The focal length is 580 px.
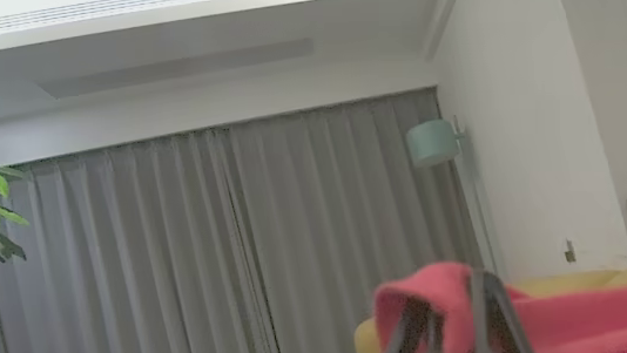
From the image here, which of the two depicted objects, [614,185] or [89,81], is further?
[89,81]

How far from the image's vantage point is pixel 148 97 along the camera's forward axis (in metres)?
3.831

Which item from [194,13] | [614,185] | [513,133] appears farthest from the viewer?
[194,13]

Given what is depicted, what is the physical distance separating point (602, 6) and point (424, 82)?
6.335ft

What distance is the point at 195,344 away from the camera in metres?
3.562

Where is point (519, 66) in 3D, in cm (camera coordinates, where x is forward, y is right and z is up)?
(240.2, 87.4, 48.3)

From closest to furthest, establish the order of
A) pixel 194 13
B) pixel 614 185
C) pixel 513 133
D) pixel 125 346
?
pixel 614 185 → pixel 513 133 → pixel 194 13 → pixel 125 346

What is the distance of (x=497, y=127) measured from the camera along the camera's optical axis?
283.2 cm

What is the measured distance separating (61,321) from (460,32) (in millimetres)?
2796

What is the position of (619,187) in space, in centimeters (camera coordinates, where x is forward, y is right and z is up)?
(177.5, 101.6, -2.3)

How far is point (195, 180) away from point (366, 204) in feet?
3.416

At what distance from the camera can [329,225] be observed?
3676 millimetres

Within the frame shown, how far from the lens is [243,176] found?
376.1 cm

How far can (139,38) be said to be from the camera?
3291 millimetres

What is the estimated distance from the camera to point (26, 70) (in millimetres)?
3416

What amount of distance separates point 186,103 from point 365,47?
3.758 ft

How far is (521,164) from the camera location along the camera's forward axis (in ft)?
8.505

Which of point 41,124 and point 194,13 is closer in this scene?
point 194,13

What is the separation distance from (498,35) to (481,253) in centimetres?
151.1

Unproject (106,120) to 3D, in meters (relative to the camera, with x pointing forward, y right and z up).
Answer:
(3.805, -1.183, 0.316)

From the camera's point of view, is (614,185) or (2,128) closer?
(614,185)

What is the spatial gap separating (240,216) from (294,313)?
682mm

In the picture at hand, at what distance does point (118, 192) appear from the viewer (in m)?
3.764
